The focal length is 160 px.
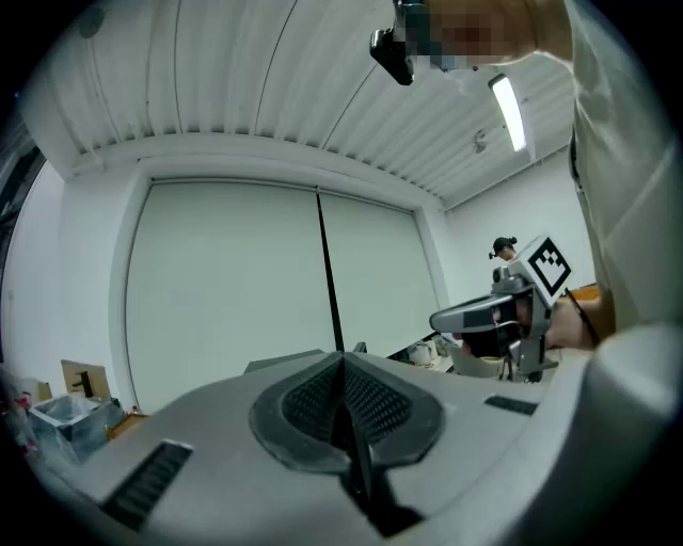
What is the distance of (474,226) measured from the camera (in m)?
2.617

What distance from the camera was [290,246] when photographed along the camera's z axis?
146.4 centimetres

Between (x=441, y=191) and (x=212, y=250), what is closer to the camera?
(x=212, y=250)

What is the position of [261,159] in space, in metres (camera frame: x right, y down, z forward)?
(-0.783, -1.131, 1.302)

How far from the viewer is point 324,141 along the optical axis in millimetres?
1504

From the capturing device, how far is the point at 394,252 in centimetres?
214.4

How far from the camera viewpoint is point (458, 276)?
2.582 m

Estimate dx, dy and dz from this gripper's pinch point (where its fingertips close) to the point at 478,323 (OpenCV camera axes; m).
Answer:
(0.138, 0.000, 0.027)

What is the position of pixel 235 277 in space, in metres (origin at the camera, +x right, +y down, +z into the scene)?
(-0.850, 0.034, 1.158)

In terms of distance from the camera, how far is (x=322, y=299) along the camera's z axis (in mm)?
1496

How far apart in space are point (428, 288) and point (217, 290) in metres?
2.647

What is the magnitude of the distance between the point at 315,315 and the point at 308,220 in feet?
3.193

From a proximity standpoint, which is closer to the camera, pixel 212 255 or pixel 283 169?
pixel 212 255

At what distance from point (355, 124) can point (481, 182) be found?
8.958ft

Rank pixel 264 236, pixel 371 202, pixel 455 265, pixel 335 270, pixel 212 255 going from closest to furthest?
pixel 212 255 < pixel 264 236 < pixel 335 270 < pixel 371 202 < pixel 455 265

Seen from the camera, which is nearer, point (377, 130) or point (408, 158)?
point (377, 130)

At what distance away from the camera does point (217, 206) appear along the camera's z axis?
1203 mm

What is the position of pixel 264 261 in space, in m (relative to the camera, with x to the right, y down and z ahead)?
(-0.665, -0.102, 1.308)

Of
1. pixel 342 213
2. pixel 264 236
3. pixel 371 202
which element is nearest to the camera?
pixel 264 236

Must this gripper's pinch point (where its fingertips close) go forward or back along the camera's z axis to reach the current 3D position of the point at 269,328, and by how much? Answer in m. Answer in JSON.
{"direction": "forward", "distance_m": 1.082}

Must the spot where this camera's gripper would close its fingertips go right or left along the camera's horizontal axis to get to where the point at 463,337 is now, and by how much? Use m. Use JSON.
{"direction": "right", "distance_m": 0.154}

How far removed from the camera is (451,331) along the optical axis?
0.512ft

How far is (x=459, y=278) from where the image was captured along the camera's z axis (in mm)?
2587

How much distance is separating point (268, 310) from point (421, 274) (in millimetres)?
2142

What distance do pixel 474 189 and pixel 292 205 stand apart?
3377mm

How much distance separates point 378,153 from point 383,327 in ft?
7.125

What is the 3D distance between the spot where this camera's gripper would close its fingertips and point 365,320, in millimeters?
1604
